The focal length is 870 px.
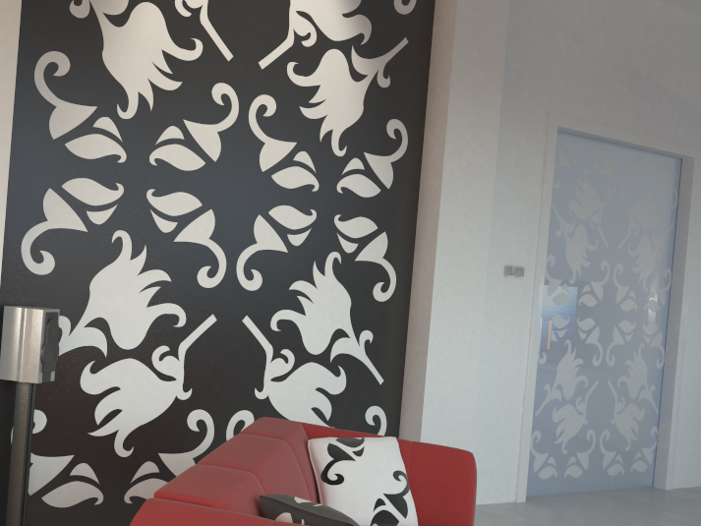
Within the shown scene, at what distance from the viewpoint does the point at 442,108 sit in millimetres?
5104

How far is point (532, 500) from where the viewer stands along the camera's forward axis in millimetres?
5804

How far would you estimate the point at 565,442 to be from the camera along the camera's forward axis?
6.12 metres

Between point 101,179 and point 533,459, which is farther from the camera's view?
point 533,459

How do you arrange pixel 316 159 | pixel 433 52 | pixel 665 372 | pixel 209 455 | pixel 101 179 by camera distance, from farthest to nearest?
1. pixel 665 372
2. pixel 433 52
3. pixel 316 159
4. pixel 101 179
5. pixel 209 455

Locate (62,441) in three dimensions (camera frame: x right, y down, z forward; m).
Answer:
(-1.37, 0.85, 4.05)

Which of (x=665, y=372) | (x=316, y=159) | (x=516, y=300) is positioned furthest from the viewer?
(x=665, y=372)

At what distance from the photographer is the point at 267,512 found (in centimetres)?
245

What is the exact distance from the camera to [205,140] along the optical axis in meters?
4.43

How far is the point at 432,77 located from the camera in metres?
5.21

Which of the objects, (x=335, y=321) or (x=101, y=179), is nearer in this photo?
(x=101, y=179)

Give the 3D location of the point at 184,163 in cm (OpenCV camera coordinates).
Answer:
(-84, -50, 437)

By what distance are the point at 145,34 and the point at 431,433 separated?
2.69m

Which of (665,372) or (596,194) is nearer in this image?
(596,194)

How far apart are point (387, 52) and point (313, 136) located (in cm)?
71

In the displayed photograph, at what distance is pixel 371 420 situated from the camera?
16.6ft

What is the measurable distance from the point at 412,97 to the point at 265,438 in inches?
103

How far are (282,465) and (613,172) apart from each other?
4.14 meters

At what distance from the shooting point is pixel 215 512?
219 centimetres

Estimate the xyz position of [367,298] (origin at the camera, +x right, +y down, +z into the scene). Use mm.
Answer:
(94, 205, 5026)

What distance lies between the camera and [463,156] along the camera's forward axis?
5.14 metres

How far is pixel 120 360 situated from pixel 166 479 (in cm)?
67

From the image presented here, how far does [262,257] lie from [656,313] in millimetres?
3405
